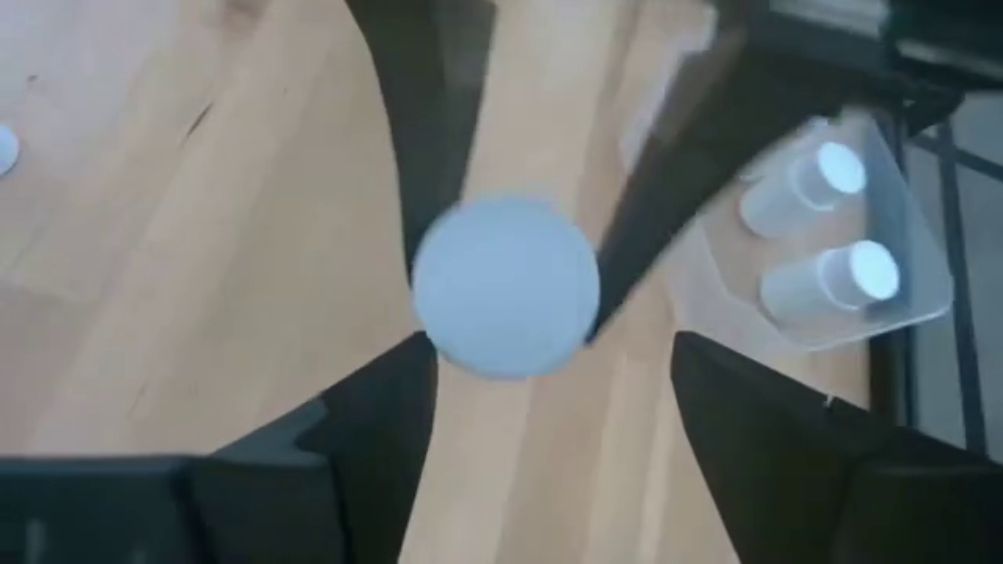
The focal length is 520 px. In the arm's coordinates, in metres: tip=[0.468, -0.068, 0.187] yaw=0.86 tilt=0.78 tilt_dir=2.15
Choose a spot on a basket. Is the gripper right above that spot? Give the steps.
Basket: at (917, 259)
Spot straight below the gripper: (550, 372)
Gap right in the image ≈ 0.280 m
Gap up in the image ≈ 0.108 m
Image right, in the arm's axes = (cos(yaw), sin(yaw)) = (cos(0.86), sin(0.86)) = (0.652, 0.758)
Image up, in the arm's axes = (-sin(yaw), cos(yaw)) = (-0.758, 0.652)
Move = gap right · image right + gap up · image up = 0.280 · (0.652, 0.758) + 0.108 · (-0.758, 0.652) = (0.101, 0.283) m
Goal = tip + move = (0.468, -0.068) + (0.101, 0.283) = (0.569, 0.215) m
Length of the move = √(0.101² + 0.283²) = 0.300 m
Lined up (within 0.02 m)? 0.300 ≥ 0.02, so no
